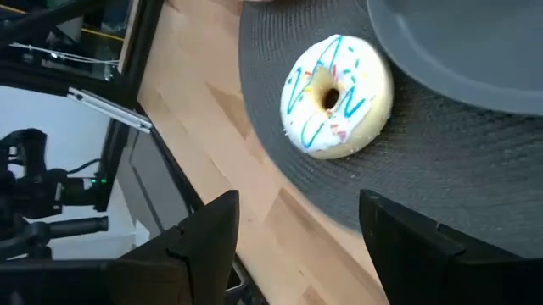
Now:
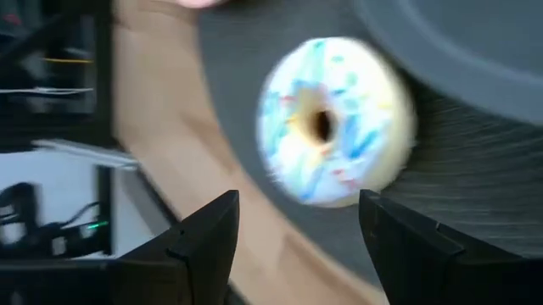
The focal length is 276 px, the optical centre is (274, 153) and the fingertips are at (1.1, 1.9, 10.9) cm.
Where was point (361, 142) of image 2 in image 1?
[354, 106]
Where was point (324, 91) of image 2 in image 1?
[336, 70]
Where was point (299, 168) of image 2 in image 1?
[306, 124]
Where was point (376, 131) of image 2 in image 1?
[365, 99]
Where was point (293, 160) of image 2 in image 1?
[302, 118]
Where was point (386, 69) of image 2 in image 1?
[381, 59]
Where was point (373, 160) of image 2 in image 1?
[360, 119]
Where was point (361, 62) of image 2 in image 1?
[365, 52]
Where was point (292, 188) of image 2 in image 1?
[297, 138]
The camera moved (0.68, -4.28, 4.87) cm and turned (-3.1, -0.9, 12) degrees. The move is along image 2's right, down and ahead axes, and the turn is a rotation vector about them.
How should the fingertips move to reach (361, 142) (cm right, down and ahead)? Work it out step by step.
Match in image 1: (354, 106)
Lens distortion: small
Corrected for the turn = (354, 106) rotated by (3.1, 0.9, -12) degrees = (346, 74)
Shift in y = 74 - 142 = -68 px
Pixels from centre = 74 - 153 = -79 px
Depth = (focal length * move down - pixels from centre * move ahead) / shift = (276 * (-4.28) - (-79) * 4.87) / (-68) = (-1181.28 - (-384.73)) / (-68) = -796.55 / (-68) = 11.7 cm
Right of the camera = (x - centre x) * depth / focal length = (361 - 274) * 11.7 / 276 = 3.7 cm
Down from the camera = (y - centre y) * depth / focal length = (142 - 153) * 11.7 / 276 = -0.5 cm
Offset = (right, down, depth) - fingertips = (3.7, -0.5, 11.7) - (1.1, 1.9, 10.9) = (2.6, -2.4, 0.8) cm
Between the fingers? no
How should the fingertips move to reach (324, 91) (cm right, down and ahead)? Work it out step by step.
Match in image 1: (336, 70)
Lens distortion: small
Corrected for the turn = (336, 70) rotated by (3.1, 0.9, -12) degrees = (321, 41)
Shift in y = 41 - 91 = -50 px
Pixels from centre = 41 - 153 = -112 px
Depth = (focal length * move down - pixels from centre * move ahead) / shift = (276 * (-4.28) - (-112) * 4.87) / (-50) = (-1181.28 - (-545.44)) / (-50) = -635.84 / (-50) = 12.7 cm
Right of the camera = (x - centre x) * depth / focal length = (324 - 274) * 12.7 / 276 = 2.3 cm
Down from the camera = (y - centre y) * depth / focal length = (91 - 153) * 12.7 / 276 = -2.9 cm
Offset = (right, down, depth) - fingertips = (2.3, -2.9, 12.7) - (1.1, 1.9, 10.9) = (1.2, -4.8, 1.8) cm
Between the fingers? no
